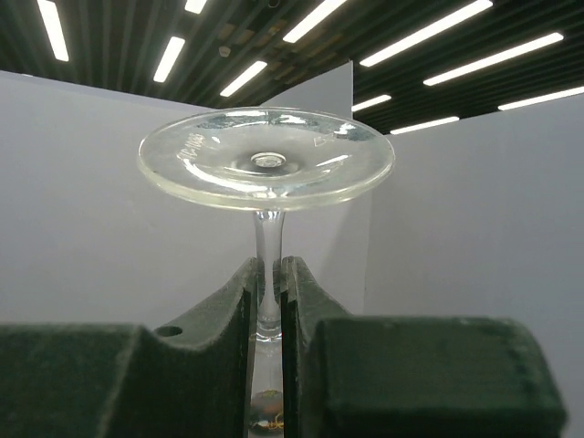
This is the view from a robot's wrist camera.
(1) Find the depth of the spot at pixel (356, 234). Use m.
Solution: around 1.060 meters
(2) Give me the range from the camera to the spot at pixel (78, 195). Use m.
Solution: around 0.754 meters
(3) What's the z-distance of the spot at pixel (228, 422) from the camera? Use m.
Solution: around 0.075 meters
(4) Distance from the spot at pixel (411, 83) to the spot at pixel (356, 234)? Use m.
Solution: around 2.951 meters
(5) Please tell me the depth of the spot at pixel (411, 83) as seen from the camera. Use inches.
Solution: around 136.9 inches
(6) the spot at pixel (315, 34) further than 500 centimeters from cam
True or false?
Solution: false
